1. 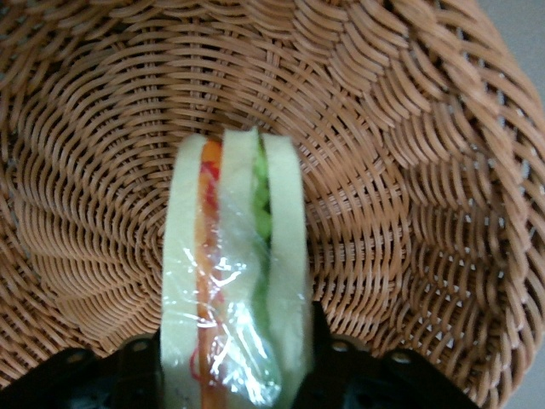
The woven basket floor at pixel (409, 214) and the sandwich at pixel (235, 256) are 8.9 cm apart.
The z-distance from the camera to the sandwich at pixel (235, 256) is 10.8 cm.
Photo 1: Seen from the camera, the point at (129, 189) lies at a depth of 16.7 cm.
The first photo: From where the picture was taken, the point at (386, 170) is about 14.7 cm away.
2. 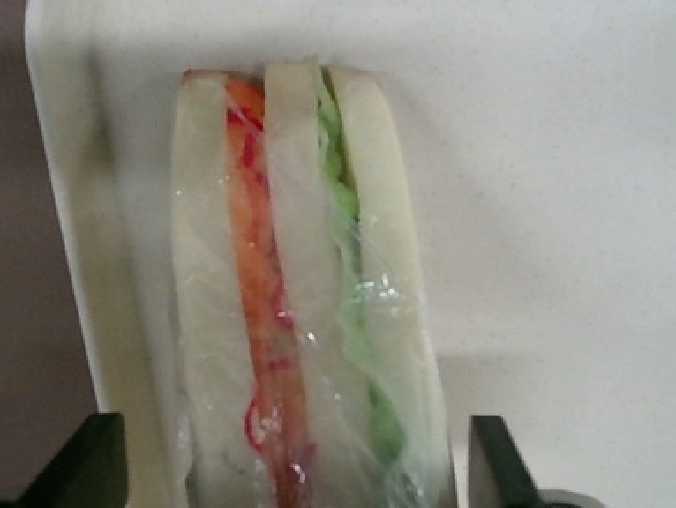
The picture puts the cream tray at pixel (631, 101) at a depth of 16.3 cm.
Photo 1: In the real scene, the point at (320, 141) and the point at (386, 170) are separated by 3.3 cm, point to point.
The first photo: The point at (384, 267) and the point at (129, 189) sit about 13.3 cm from each other.
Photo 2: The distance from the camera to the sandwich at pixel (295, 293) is 13.4 cm.
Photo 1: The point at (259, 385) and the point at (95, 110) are 13.8 cm apart.
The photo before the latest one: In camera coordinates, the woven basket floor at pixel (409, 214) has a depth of 15.4 cm.
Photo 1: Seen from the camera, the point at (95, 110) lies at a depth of 15.4 cm.
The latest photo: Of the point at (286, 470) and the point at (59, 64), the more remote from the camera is the point at (59, 64).
